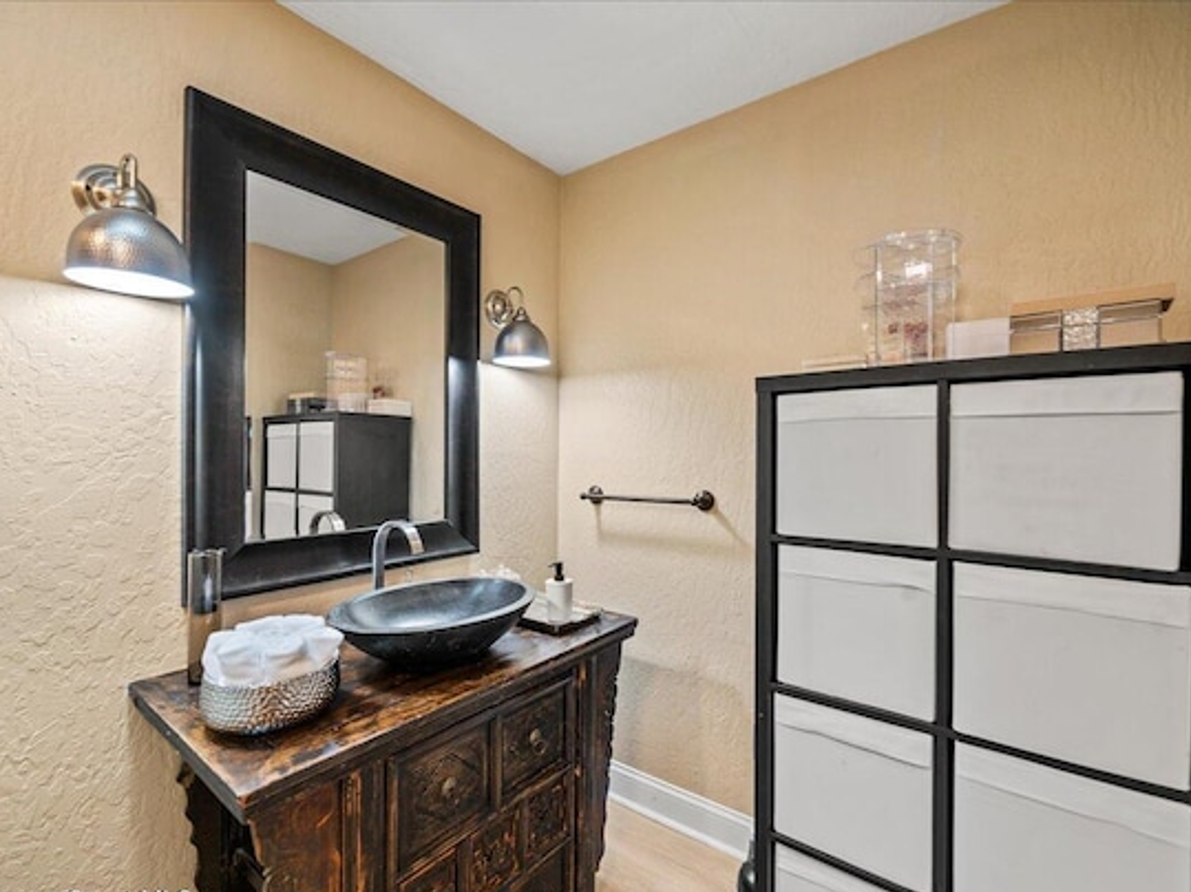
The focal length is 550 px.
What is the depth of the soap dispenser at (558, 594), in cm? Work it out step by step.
Edges: (557, 560), (559, 620)
Physical span ≈ 17.4 cm
Span in pixels = √((559 - 557)² + (620 - 560)²) = 60 px
Depth = focal length × physical span / span in pixels = 550 × 17.4 / 60 = 159.5 cm
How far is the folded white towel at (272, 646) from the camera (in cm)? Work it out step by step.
Edges: (202, 673), (342, 634)
Physical span ≈ 26.7 cm
Span in pixels = √((342 - 202)² + (673 - 634)²) = 145 px
Depth = focal length × physical span / span in pixels = 550 × 26.7 / 145 = 101.3 cm
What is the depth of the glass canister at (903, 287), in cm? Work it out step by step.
Edges: (909, 230), (909, 362)
Physical span ≈ 34.2 cm
Span in pixels = 362 - 230 = 132 px
Depth = focal length × physical span / span in pixels = 550 × 34.2 / 132 = 142.5 cm
